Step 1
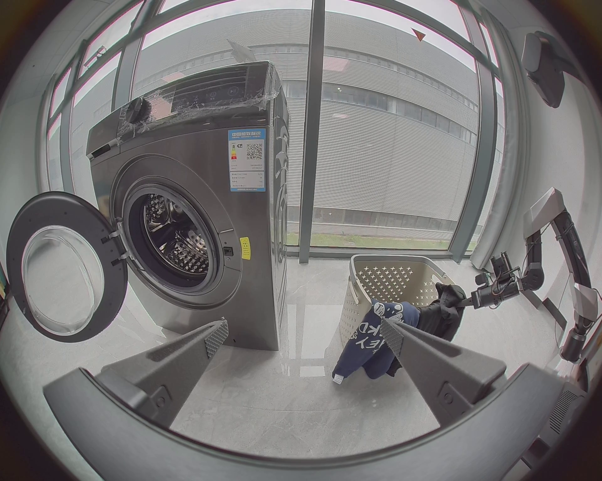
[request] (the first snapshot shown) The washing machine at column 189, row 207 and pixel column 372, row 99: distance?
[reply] Approximately 117.5 cm.
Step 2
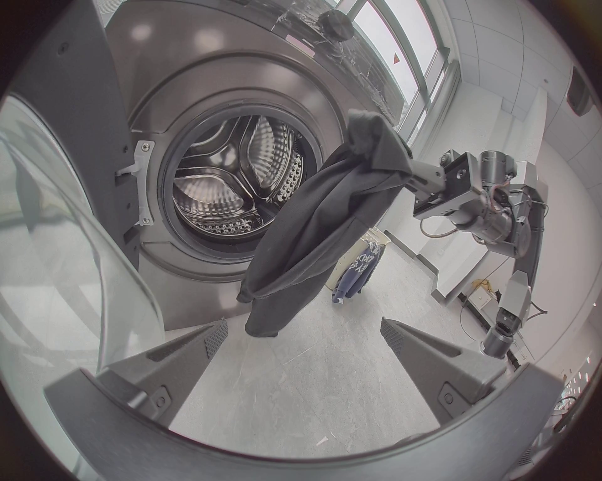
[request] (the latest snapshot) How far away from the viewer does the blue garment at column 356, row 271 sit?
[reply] Approximately 72.1 cm.
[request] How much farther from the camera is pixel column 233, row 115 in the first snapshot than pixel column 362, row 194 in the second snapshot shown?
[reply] 7.3 cm.
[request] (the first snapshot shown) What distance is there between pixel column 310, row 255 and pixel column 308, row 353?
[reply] Approximately 70.5 cm.
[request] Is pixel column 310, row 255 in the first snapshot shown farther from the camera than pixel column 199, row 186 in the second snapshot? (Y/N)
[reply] Y.
